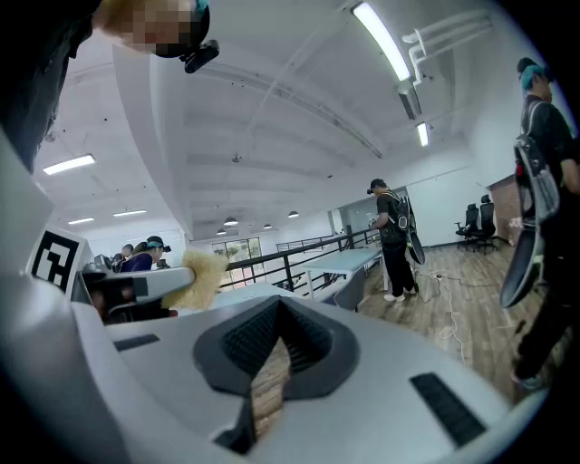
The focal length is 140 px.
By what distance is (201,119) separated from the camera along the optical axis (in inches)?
73.97

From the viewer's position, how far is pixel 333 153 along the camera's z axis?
395.4 centimetres

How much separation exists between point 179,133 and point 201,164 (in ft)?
4.69

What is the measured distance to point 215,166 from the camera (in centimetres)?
336.6

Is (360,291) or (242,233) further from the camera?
(242,233)

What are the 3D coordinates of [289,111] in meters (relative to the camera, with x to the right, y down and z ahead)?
(0.125, -2.386, 2.207)

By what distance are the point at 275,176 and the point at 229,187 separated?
5.532 feet

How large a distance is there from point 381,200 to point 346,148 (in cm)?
325.2

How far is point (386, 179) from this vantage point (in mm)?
4039

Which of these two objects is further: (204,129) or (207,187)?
(207,187)

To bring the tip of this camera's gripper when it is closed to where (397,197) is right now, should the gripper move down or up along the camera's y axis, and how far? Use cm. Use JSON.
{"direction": "up", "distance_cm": 51.9}

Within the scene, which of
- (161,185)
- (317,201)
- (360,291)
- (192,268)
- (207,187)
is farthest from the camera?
(317,201)

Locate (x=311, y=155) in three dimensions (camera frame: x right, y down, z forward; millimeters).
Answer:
(879, -2403, 3927)

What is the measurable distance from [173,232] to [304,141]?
208.78 inches

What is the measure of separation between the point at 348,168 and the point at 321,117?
336.5 centimetres

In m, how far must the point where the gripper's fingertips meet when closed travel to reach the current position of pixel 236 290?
1.34

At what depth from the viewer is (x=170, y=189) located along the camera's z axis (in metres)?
1.62

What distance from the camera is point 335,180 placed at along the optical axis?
5.44m

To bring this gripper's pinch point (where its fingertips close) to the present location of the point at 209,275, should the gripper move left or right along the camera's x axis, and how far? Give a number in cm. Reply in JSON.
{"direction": "left", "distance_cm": 8.5}

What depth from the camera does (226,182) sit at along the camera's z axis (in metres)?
4.31

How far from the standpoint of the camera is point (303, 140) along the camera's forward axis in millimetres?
3149

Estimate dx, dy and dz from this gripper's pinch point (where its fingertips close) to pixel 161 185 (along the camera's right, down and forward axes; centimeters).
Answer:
(-161.8, -67.7, 131.7)

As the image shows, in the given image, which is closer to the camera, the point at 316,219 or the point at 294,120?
the point at 294,120

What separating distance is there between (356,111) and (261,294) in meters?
3.61

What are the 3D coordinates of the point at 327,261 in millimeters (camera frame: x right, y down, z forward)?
(657, 440, 1951)

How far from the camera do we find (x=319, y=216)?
19.824 feet

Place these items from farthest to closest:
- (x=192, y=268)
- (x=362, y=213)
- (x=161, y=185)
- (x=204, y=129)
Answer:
(x=362, y=213), (x=204, y=129), (x=161, y=185), (x=192, y=268)
